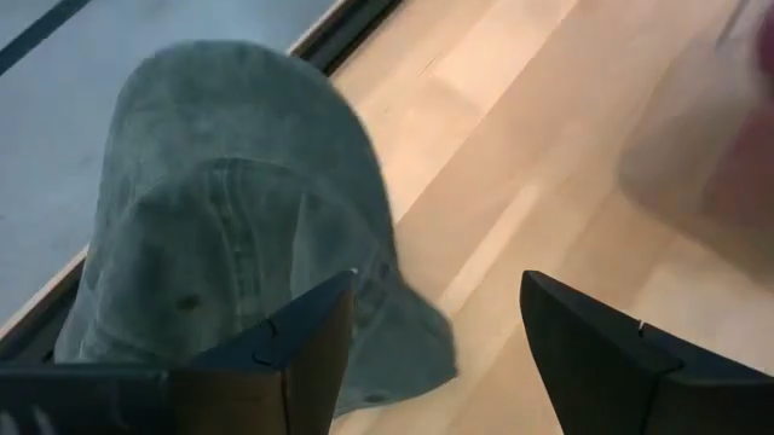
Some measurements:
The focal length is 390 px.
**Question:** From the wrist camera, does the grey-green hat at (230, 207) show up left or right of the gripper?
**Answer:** Left.

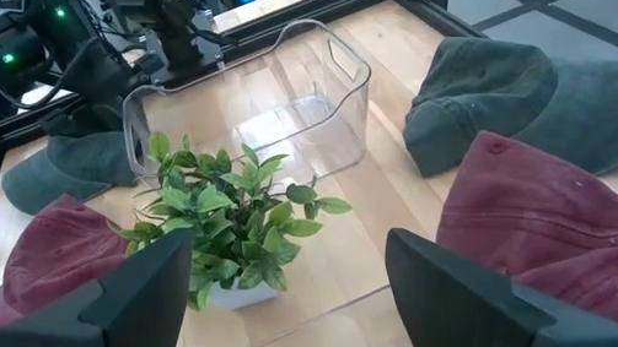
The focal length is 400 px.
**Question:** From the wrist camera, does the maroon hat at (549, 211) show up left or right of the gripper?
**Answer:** Right.

